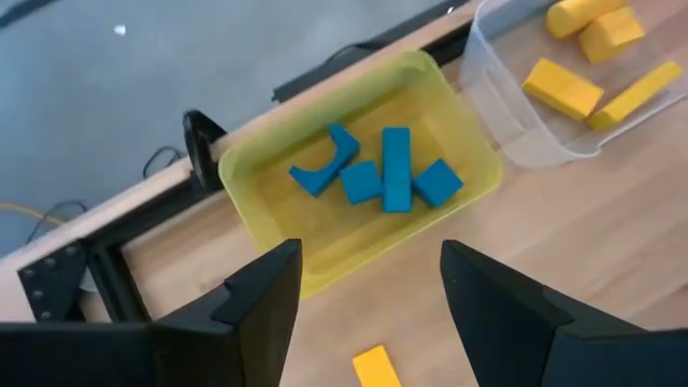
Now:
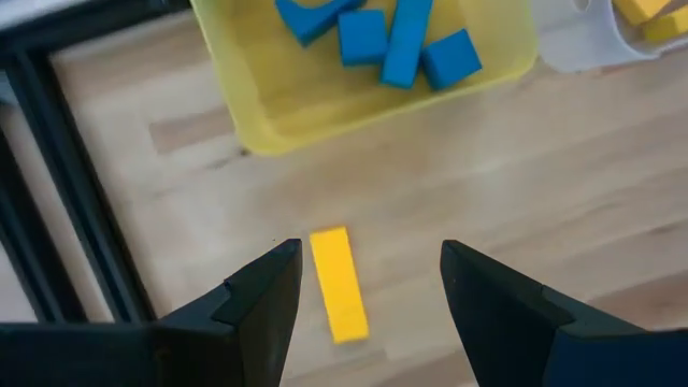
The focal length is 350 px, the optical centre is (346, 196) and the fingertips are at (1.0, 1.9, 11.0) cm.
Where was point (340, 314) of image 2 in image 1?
out of view
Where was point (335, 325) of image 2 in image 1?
out of view
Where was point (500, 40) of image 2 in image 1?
[471, 162]
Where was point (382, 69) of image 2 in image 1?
[383, 201]
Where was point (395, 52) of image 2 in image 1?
[390, 187]
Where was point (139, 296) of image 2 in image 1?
out of view
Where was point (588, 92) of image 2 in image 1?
[560, 181]
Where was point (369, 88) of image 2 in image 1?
[376, 218]
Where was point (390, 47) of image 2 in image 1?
[385, 184]
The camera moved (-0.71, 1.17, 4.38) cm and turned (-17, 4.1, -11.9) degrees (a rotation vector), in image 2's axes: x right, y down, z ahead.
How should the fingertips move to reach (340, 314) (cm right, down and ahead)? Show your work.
In image 1: out of view, so can't triangulate
Depth ≈ 27.8 cm
Right of the camera = (x − centre x) × depth ÷ focal length = (340 − 346) × 27.8 ÷ 350 = -0.5 cm
Down from the camera = (y − centre y) × depth ÷ focal length = (314 − 196) × 27.8 ÷ 350 = 9.4 cm
From the fingertips = (right, down, depth) − fingertips = (-0.5, 9.4, 27.8) − (1.0, 1.9, 11.0) = (-1.5, 7.5, 16.8) cm
Is that point where the fingertips would close? no
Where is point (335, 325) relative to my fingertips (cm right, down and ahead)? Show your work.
In image 1: out of view, so can't triangulate
Depth ≈ 27.9 cm
Right of the camera = (x − centre x) × depth ÷ focal length = (335 − 346) × 27.9 ÷ 350 = -0.9 cm
Down from the camera = (y − centre y) × depth ÷ focal length = (325 − 196) × 27.9 ÷ 350 = 10.3 cm
From the fingertips = (right, down, depth) − fingertips = (-0.9, 10.3, 27.9) − (1.0, 1.9, 11.0) = (-1.9, 8.4, 16.9) cm
Is that point where the fingertips would close? no
